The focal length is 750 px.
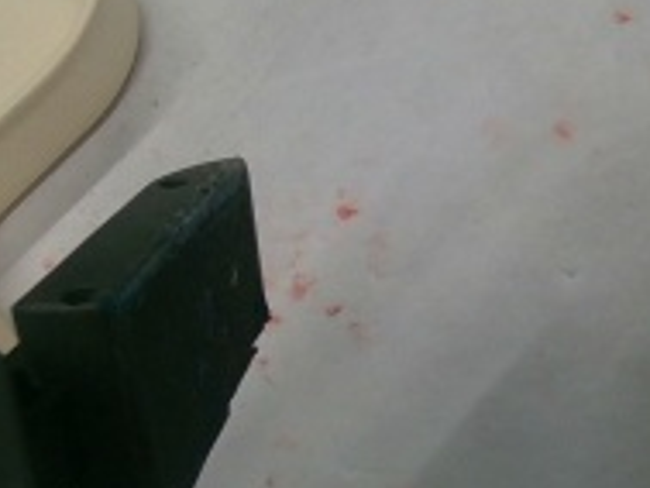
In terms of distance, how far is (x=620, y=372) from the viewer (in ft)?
0.380

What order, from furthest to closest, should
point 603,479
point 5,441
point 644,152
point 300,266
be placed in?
1. point 300,266
2. point 644,152
3. point 603,479
4. point 5,441

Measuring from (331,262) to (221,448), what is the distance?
0.130 feet

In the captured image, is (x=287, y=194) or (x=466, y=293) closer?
(x=466, y=293)

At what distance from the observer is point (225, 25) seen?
0.631 feet

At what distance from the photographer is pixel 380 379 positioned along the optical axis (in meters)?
0.134

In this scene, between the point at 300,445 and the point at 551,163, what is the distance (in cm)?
6.9

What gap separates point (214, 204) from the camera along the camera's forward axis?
0.100 metres

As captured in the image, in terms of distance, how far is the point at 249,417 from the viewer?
14.2 centimetres

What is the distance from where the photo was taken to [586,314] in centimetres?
12.2

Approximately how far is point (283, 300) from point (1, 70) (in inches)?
4.54

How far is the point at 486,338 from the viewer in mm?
128

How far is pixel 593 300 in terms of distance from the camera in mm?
123

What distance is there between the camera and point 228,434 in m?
0.142

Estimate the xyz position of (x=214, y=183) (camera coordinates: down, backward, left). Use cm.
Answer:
(-0.8, -10.4, 1.4)

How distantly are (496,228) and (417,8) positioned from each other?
61 mm

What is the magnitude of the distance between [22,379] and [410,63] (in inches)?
4.27

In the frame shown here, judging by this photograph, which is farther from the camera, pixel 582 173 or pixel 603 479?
pixel 582 173

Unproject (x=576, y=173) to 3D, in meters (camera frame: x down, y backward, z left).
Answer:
(-0.013, -0.134, -0.047)

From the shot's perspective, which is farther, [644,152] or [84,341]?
[644,152]

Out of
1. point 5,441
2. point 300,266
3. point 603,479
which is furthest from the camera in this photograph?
point 300,266

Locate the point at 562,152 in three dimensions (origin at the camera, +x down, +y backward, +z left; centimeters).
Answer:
(-1.8, -13.8, -4.5)
